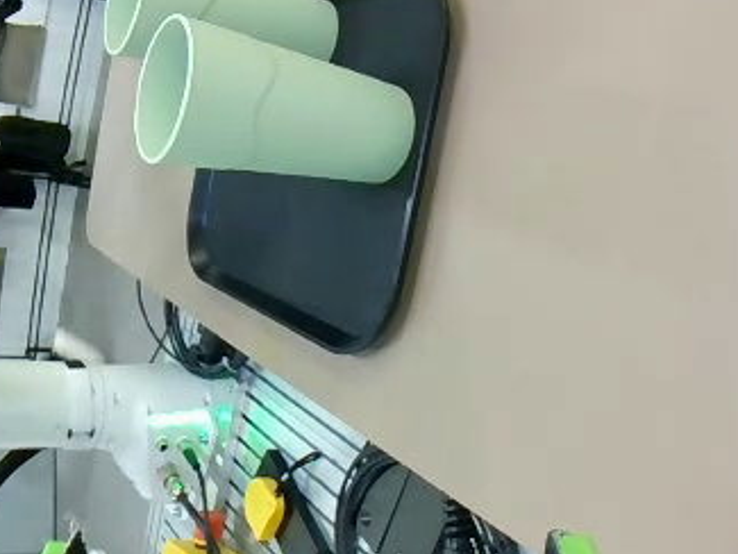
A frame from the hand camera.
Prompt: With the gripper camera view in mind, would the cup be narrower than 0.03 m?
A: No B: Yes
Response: A

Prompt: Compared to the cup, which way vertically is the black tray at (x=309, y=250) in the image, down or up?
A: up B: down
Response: B

